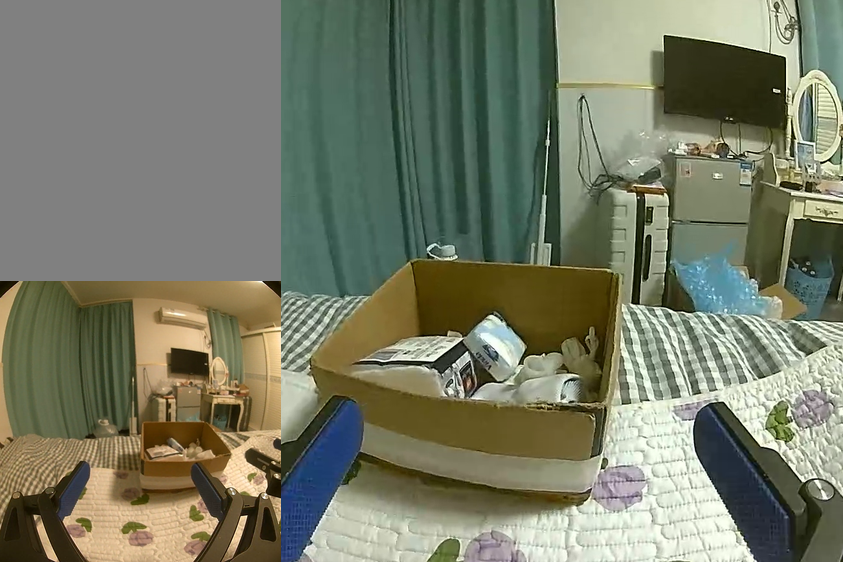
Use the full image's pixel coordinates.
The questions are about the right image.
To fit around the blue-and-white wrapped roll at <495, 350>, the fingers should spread 2 in.
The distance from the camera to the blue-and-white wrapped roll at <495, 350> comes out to 14 in.
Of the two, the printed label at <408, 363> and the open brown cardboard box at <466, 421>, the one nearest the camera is the open brown cardboard box.
